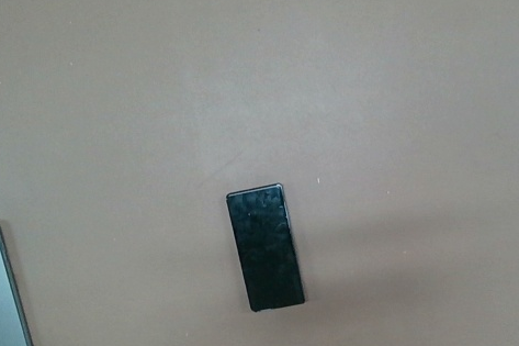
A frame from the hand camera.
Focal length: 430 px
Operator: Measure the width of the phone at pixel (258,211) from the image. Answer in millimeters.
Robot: 70 mm or so.
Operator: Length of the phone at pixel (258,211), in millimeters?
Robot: It's about 156 mm long.
